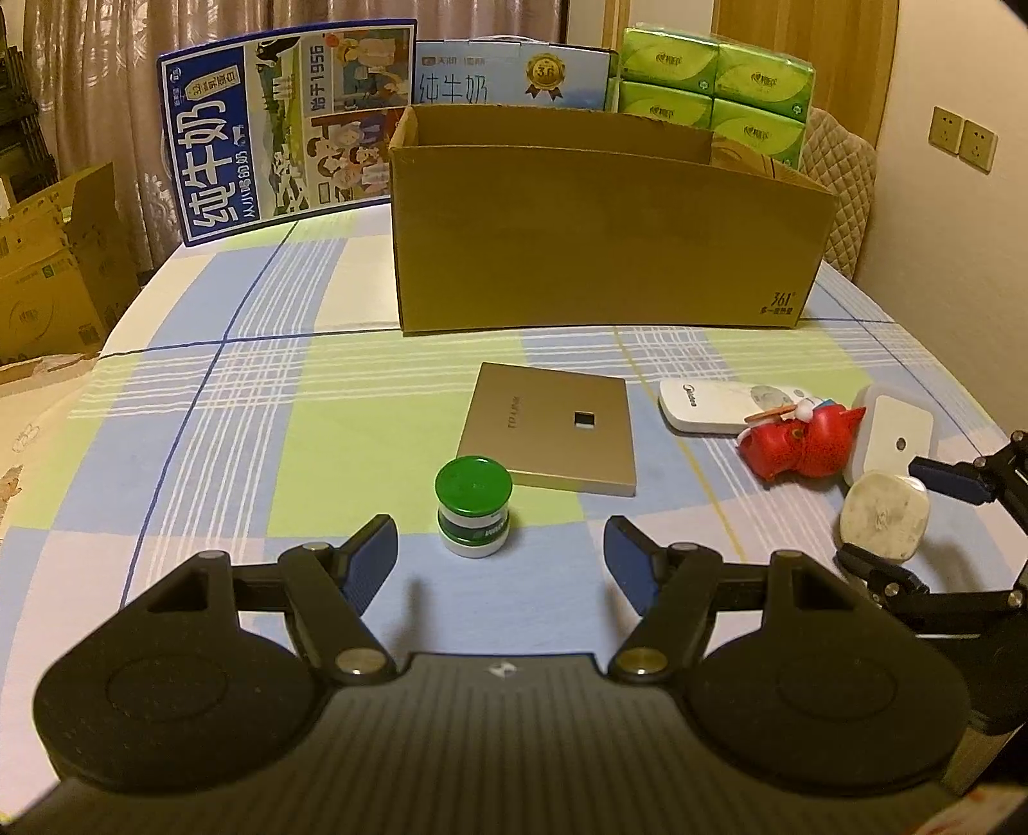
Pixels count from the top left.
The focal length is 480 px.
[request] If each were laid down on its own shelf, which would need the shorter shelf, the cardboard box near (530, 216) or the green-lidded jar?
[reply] The green-lidded jar.
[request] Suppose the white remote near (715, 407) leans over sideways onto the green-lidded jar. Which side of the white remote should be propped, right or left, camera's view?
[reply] Left.
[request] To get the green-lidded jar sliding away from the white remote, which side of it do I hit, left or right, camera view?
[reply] Right.
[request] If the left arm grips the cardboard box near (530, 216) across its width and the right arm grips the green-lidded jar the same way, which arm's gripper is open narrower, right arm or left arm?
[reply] Right arm.
